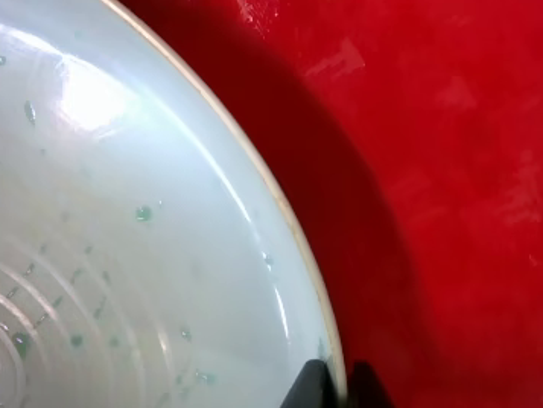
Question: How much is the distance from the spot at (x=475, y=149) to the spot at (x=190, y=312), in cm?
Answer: The distance is about 6.6 cm.

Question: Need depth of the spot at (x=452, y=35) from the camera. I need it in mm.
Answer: Looks like 81 mm.

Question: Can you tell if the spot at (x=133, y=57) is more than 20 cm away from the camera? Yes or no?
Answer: No

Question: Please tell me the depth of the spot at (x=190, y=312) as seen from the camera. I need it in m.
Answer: About 0.107 m from the camera.

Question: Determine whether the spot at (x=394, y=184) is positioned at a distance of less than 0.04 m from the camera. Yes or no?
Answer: No

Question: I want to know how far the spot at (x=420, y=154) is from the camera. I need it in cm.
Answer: I'd say 8.7 cm.

